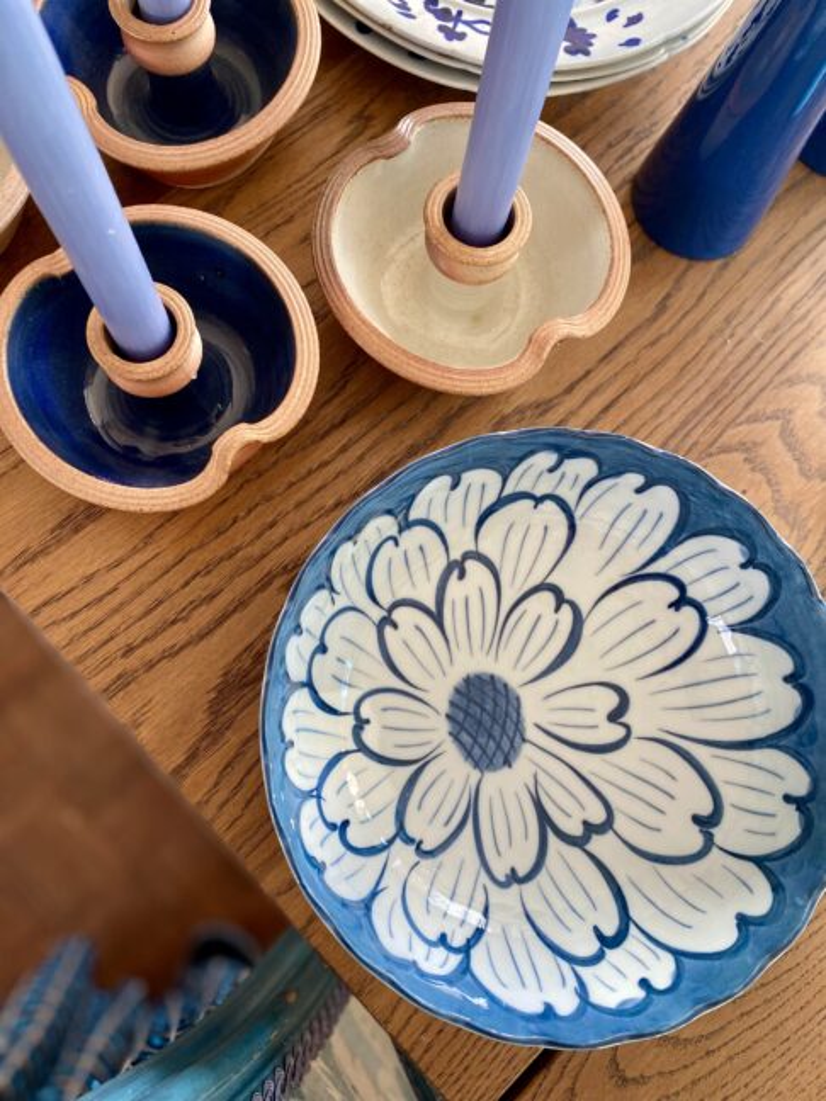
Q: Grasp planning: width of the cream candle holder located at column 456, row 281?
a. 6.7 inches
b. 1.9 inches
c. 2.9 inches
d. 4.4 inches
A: d
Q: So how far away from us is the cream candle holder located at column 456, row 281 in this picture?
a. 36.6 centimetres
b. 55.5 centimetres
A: b
